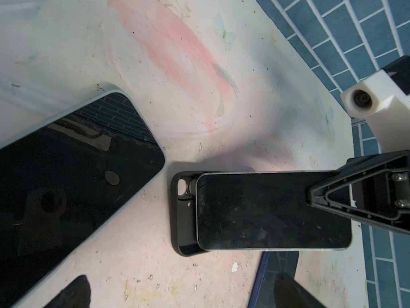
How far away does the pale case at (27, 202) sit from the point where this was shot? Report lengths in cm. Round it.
10 cm
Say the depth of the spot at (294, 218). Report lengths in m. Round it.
0.18 m
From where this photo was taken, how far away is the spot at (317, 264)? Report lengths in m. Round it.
0.37 m
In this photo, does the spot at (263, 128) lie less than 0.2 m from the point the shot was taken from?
No
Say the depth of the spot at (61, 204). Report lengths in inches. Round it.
4 in
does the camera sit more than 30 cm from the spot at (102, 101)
No
